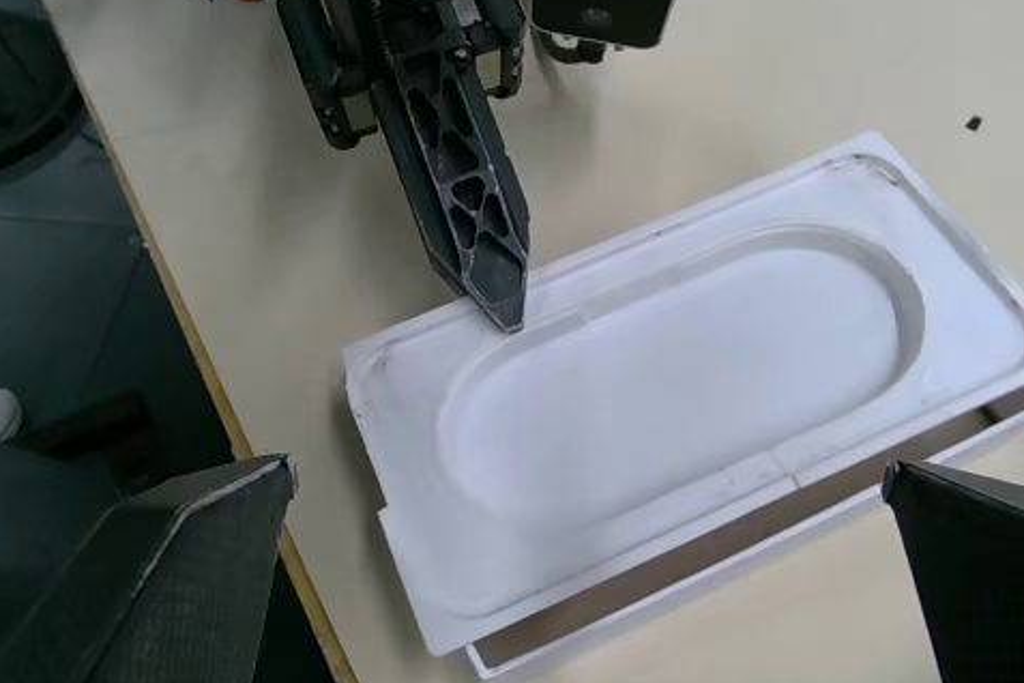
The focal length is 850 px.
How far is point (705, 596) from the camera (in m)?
0.209
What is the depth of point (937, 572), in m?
0.091
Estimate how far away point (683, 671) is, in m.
0.205
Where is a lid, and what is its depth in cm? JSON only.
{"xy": [737, 351], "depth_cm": 22.3}
